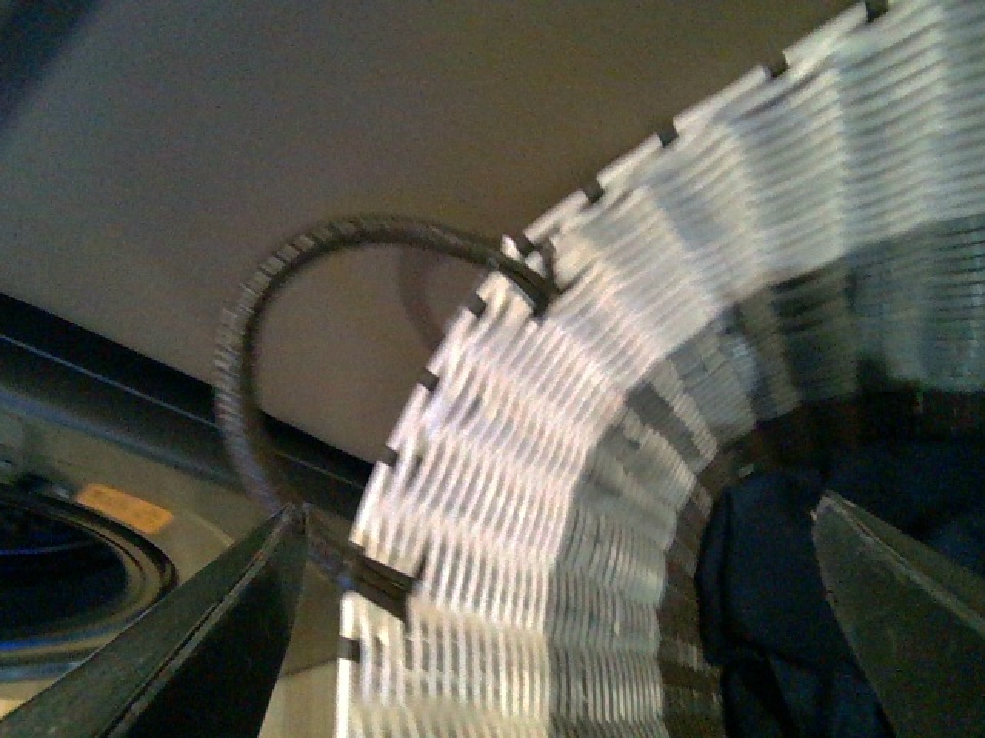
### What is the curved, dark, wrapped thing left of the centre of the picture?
It is a handle, attached at the rim of a woven basket.

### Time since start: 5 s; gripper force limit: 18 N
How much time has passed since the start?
5 s have passed since the start.

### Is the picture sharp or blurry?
The picture is somewhat blurry and grainy.

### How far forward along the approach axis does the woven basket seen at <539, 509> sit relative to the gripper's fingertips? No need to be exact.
152 millimeters

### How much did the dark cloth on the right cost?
The photo can't tell me what the dark cloth cost.

